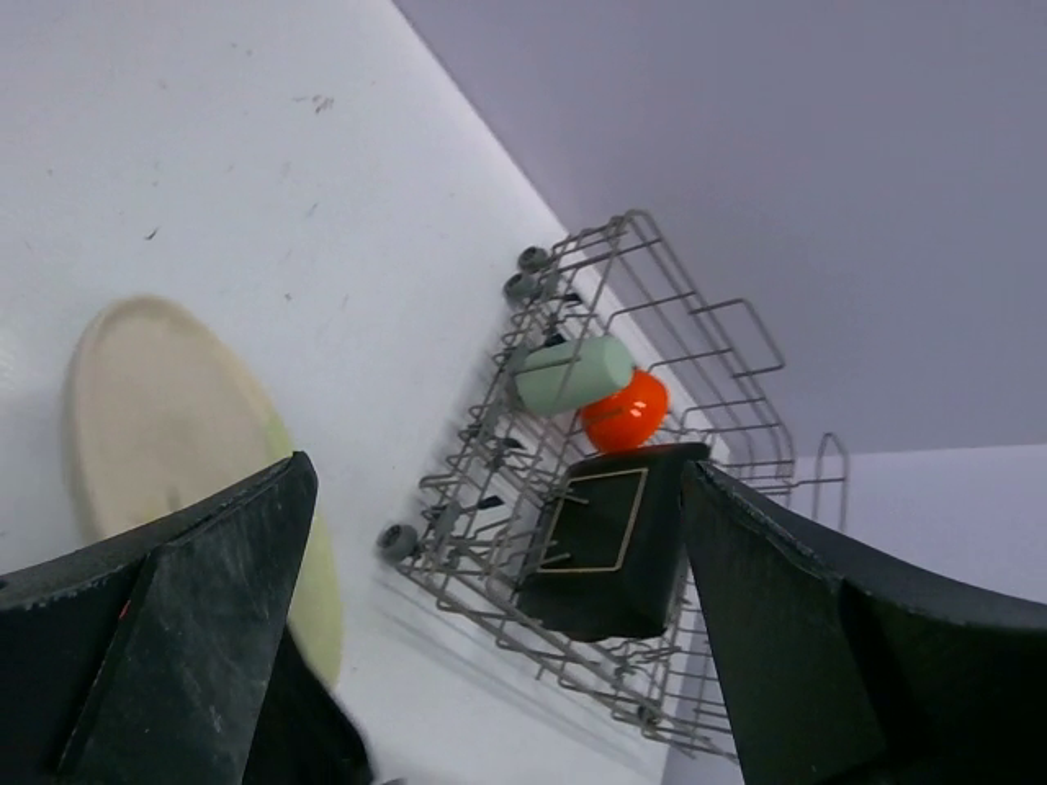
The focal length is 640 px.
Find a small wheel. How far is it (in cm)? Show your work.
Pixel: (398, 540)
Endpoints: (380, 551), (416, 532)
Apparent size = sqrt((416 - 380)**2 + (551 - 532)**2) = 41 px
Real size ~ 3.6 cm
Depth = focal length * real size / apparent size = 640 * 3.6 / 41 = 56.2 cm
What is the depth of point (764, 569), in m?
0.10
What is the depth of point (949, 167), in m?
0.62
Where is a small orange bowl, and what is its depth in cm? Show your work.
Pixel: (624, 417)
Endpoints: (591, 441), (664, 389)
Apparent size = sqrt((664 - 591)**2 + (441 - 389)**2) = 90 px
Real size ~ 10.1 cm
Depth = focal length * real size / apparent size = 640 * 10.1 / 90 = 71.8 cm
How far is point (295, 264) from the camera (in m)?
0.56
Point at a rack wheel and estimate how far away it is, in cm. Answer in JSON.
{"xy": [532, 260], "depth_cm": 75.7}
